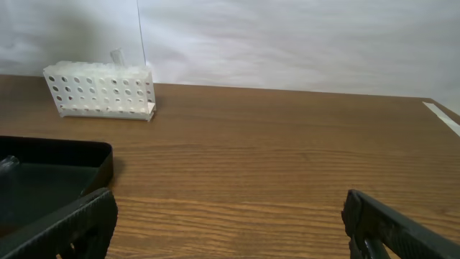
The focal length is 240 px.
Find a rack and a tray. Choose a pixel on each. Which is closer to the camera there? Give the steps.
Rack: at (100, 91), depth ≈ 43.5 cm
Tray: at (49, 179), depth ≈ 32.1 cm
Comparison: 32.1 < 43.5
Closer: tray
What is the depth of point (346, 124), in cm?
49.7
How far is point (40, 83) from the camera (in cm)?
58.2
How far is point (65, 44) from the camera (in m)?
0.571
